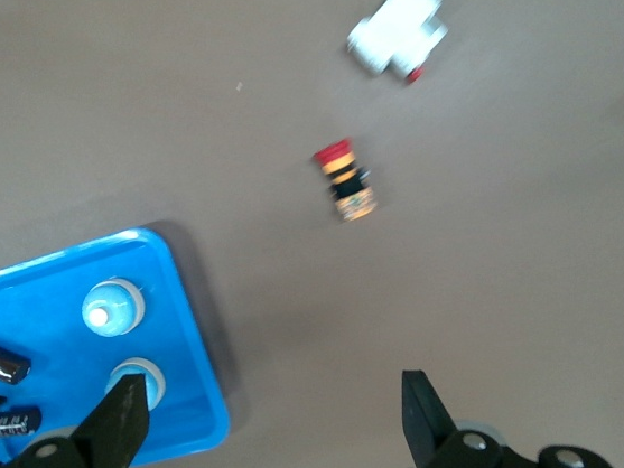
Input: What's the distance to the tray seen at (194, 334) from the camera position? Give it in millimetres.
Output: About 466 millimetres
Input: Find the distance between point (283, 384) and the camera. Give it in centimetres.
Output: About 50.4 centimetres
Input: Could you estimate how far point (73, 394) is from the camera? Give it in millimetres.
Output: About 525 millimetres
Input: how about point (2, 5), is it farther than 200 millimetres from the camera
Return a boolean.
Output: True
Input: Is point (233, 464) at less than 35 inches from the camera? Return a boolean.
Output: True
